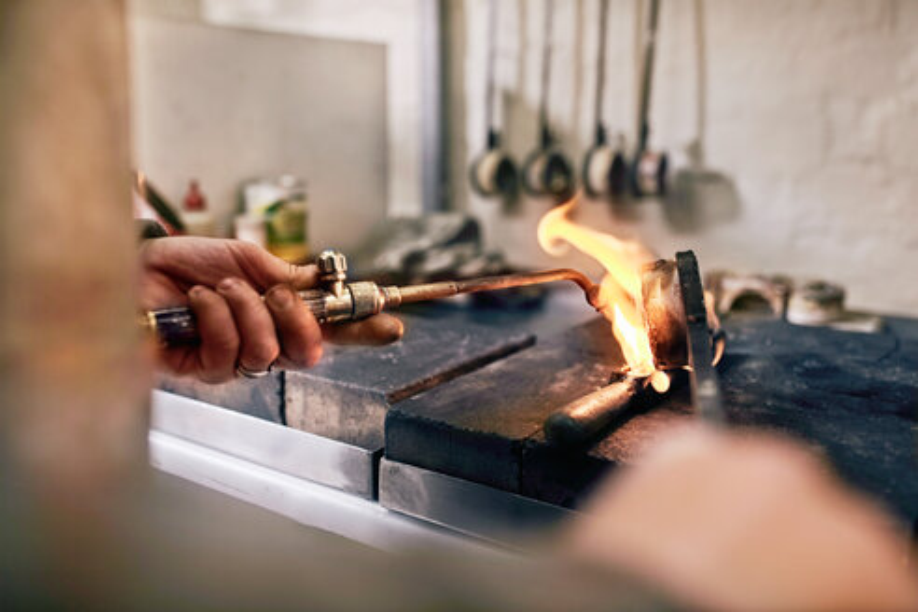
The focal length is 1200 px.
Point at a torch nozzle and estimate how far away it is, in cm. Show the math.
Position in the image: (491, 286)
Opposite edges: (387, 292), (598, 286)
Span in the image = sqrt((598 - 387)^2 + (292 - 286)^2) = 211 px
Real span: about 15.0 cm
Depth = focal length * real span / span in the image = 1200 * 15.0 / 211 = 85.3 cm
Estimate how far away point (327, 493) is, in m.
0.919
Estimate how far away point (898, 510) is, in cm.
72.0
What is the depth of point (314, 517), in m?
0.921
